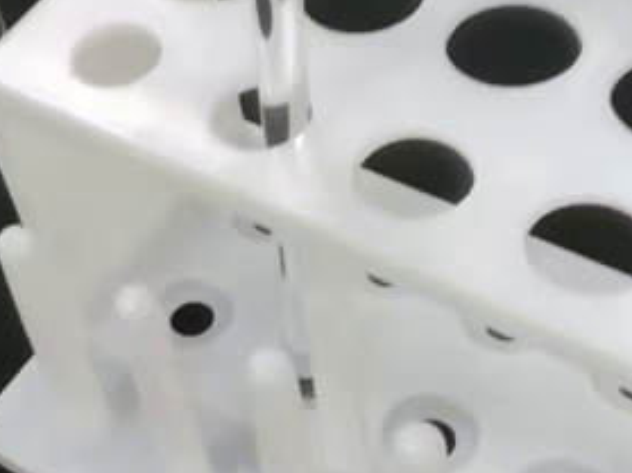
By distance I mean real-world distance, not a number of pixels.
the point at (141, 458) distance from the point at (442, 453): 9.1 centimetres
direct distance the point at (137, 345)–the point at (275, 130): 4.4 centimetres
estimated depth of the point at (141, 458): 28.1 centimetres
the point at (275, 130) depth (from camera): 22.1 centimetres
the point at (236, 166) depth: 22.0 centimetres
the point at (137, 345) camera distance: 23.1 centimetres
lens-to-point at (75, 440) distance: 28.5 centimetres
